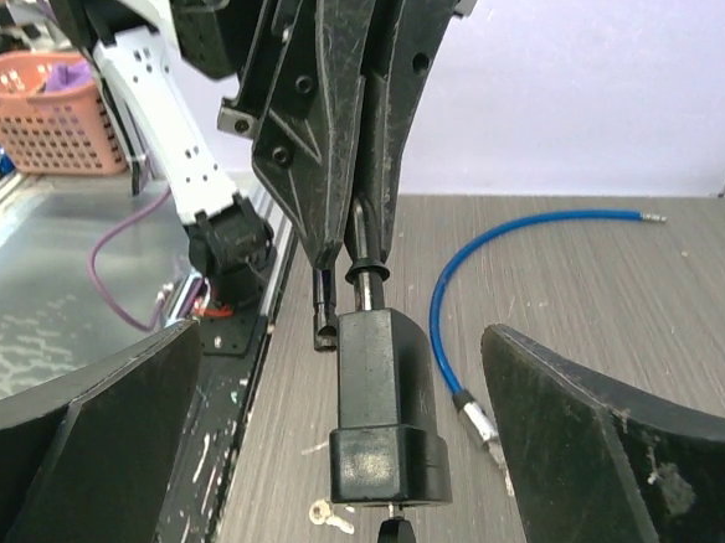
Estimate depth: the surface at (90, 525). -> 8.5 centimeters
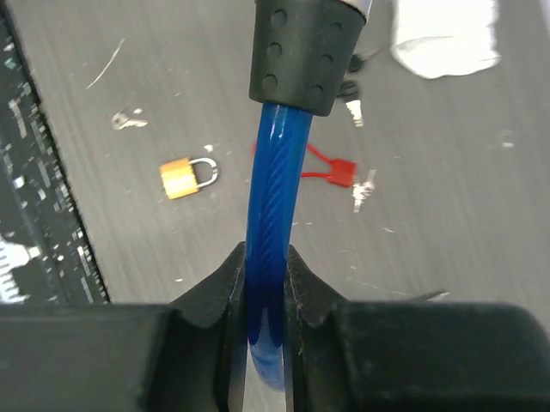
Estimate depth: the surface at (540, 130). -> 47.6 centimeters
